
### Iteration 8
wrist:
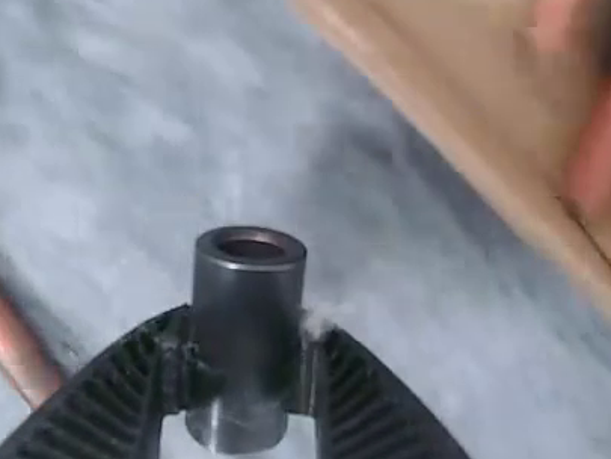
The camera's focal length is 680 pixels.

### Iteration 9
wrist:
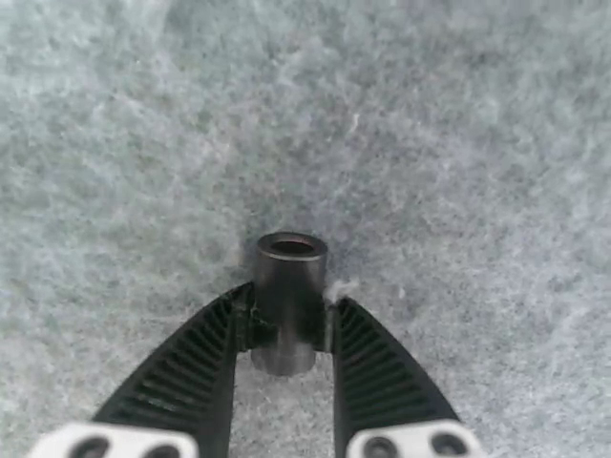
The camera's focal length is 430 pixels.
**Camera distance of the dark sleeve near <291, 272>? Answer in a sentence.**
From where the picture was taken, the dark sleeve near <291, 272> is about 104 millimetres away.

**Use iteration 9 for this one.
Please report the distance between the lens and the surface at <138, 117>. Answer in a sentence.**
The z-distance from the camera to the surface at <138, 117> is 111 millimetres.

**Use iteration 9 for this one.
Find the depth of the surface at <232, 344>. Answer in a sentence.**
The camera sees the surface at <232, 344> at a depth of 105 millimetres.

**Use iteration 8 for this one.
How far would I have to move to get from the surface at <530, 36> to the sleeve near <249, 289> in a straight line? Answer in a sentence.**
The surface at <530, 36> and the sleeve near <249, 289> are 74 millimetres apart.

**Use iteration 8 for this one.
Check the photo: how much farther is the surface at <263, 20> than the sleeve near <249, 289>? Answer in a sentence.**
Measured from the camera, the surface at <263, 20> sits behind the sleeve near <249, 289> by 25 millimetres.

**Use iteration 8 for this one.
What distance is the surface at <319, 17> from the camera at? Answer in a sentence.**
The camera is separated from the surface at <319, 17> by 91 millimetres.

